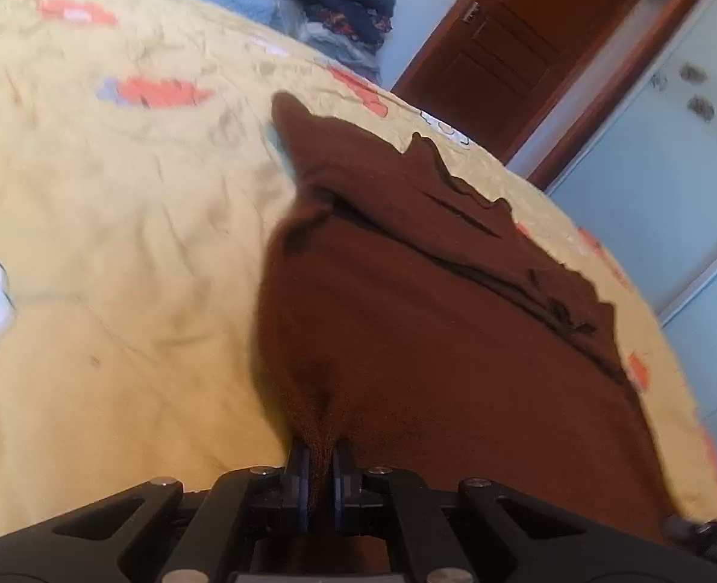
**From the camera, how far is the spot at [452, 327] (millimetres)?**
Around 266 millimeters.

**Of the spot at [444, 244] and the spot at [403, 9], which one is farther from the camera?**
The spot at [403, 9] is the farther one.

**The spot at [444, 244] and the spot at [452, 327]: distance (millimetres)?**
That's roughly 84 millimeters.

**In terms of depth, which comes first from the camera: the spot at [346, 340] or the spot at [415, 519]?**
Pretty sure it's the spot at [415, 519].

